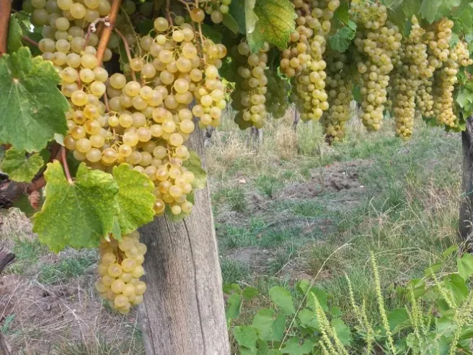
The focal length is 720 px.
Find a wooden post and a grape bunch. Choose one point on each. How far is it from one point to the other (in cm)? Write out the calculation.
Wooden post: pixel (191, 354), depth ≈ 97.1 cm
Grape bunch: pixel (337, 95), depth ≈ 112.4 cm
Gap across the image ≈ 42.1 cm
Depth gap = 112.4 - 97.1 = 15.3 cm
Distance = √(gap across the image² + depth gap²) = √(42.1² + 15.3²) = 44.8 cm
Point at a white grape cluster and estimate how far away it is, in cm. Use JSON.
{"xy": [316, 22], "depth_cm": 82.9}
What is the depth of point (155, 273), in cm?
92.8
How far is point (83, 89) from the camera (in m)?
0.66
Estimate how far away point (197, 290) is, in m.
0.95
